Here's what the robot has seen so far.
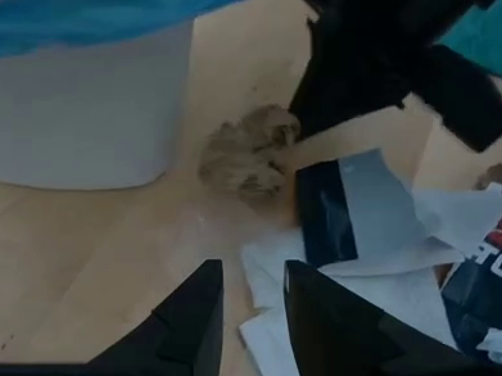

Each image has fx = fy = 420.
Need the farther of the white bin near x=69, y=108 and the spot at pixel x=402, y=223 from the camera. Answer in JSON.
{"estimate": "spot at pixel x=402, y=223"}
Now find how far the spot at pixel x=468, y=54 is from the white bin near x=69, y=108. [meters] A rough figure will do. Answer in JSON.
{"estimate_m": 0.37}
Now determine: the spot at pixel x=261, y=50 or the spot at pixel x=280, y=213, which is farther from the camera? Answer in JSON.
{"estimate": "spot at pixel x=261, y=50"}
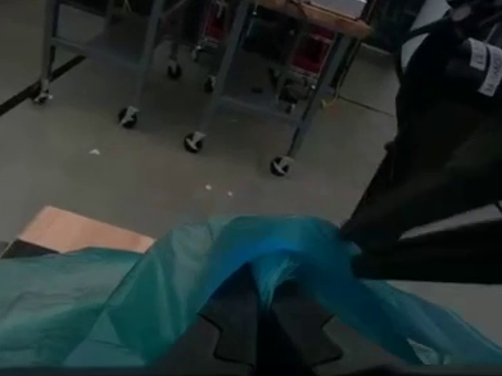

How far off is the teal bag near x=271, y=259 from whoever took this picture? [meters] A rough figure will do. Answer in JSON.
{"estimate_m": 0.10}
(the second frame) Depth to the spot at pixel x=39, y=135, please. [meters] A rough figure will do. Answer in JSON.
{"estimate_m": 2.16}
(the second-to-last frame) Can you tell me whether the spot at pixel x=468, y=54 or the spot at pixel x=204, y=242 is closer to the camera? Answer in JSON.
{"estimate": "spot at pixel x=204, y=242"}
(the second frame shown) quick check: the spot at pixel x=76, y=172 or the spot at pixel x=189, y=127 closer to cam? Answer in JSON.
{"estimate": "spot at pixel x=76, y=172"}
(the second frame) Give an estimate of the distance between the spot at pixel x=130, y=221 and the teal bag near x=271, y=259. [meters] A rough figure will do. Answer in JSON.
{"estimate_m": 1.84}
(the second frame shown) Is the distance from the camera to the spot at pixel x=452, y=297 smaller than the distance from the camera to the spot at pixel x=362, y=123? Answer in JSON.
{"estimate": true}
